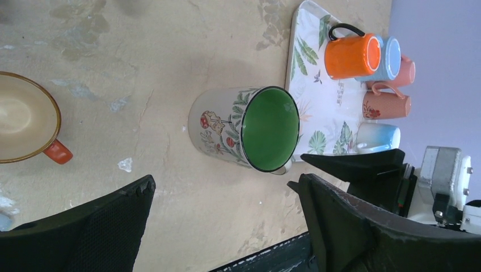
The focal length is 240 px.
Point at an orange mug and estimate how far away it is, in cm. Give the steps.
Location: (353, 52)
Endpoints: (325, 51), (380, 51)
Size in pixels = 380 - 325 = 55 px
True size ≈ 11.1 cm
Depth = focal length · true size / size in pixels = 240 · 11.1 / 55 = 48.4 cm
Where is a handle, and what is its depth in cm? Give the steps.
Location: (57, 152)
Endpoints: (50, 145), (66, 161)
Size in pixels = √((66 - 50)² + (161 - 145)²) = 23 px
True size ≈ 1.8 cm
Depth = focal length · true size / size in pixels = 240 · 1.8 / 23 = 18.8 cm
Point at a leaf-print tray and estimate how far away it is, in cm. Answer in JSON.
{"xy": [328, 98], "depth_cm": 55.3}
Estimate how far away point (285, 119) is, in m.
0.32
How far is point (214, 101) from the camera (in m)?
0.30
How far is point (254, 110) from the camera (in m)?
0.32
